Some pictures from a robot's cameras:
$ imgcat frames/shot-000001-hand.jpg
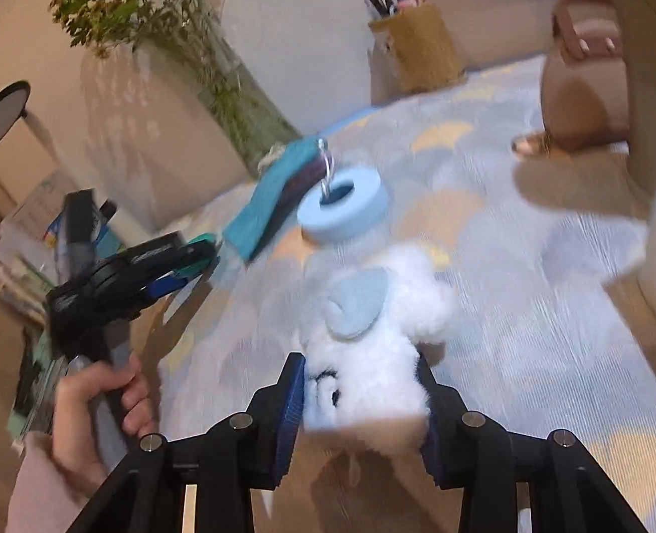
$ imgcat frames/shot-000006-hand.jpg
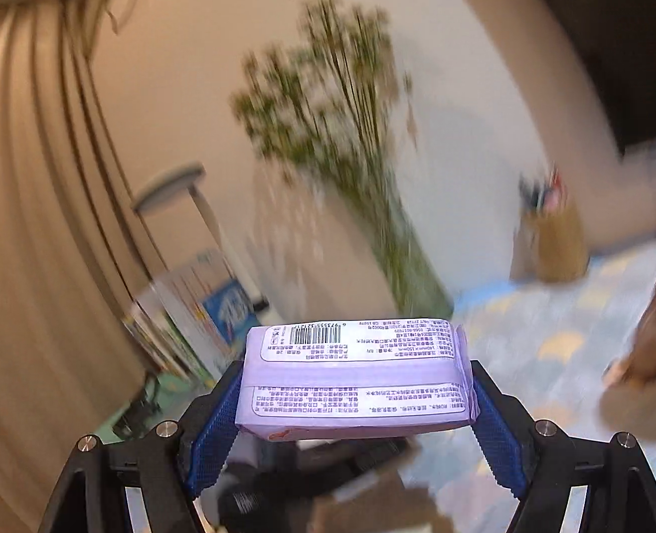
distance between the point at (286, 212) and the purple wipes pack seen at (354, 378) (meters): 0.540
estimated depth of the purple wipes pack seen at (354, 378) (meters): 0.095
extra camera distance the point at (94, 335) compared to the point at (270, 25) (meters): 0.183
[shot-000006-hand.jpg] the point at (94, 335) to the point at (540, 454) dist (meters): 0.917
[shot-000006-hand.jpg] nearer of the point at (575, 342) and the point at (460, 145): point at (575, 342)
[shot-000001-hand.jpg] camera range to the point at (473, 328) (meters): 0.116
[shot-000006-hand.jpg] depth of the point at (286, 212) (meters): 0.607
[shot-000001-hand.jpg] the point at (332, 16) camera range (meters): 0.319
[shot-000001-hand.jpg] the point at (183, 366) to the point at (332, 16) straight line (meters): 0.444
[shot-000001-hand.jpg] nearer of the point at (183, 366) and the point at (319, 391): point at (319, 391)
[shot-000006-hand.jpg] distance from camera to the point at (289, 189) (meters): 0.584
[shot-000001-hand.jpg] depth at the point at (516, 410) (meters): 0.085
